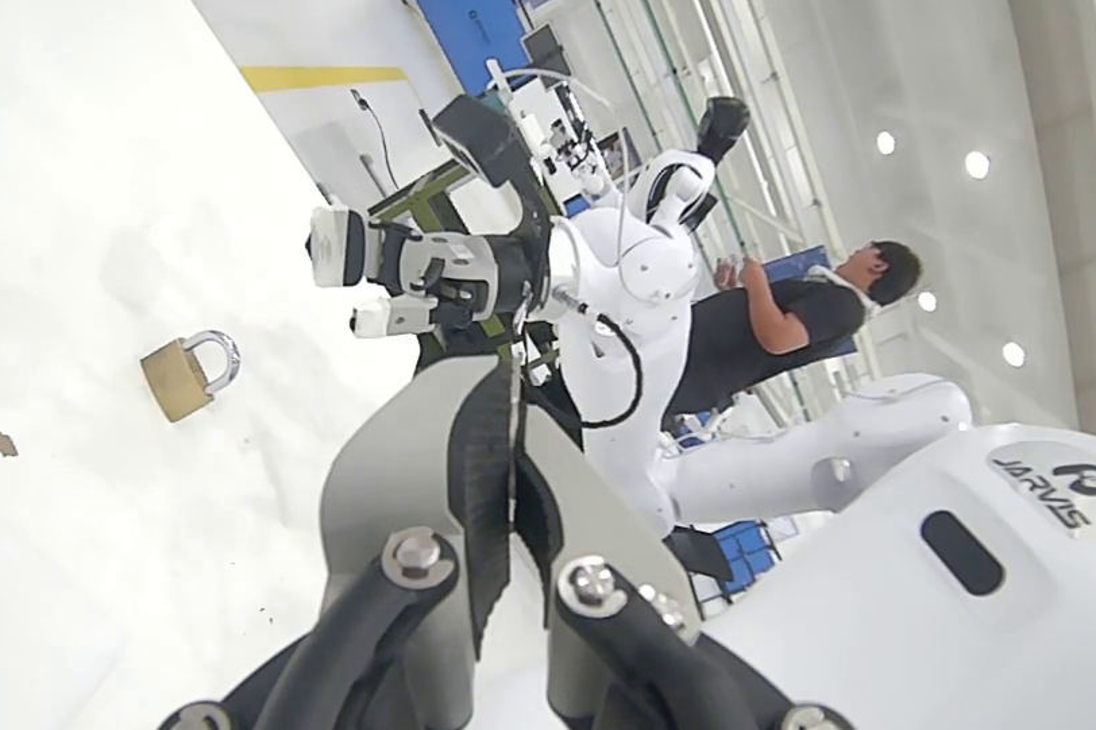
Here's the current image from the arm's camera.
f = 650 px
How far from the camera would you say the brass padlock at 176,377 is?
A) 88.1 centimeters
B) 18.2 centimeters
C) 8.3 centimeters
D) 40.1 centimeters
D
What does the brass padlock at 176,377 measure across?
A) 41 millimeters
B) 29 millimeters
A
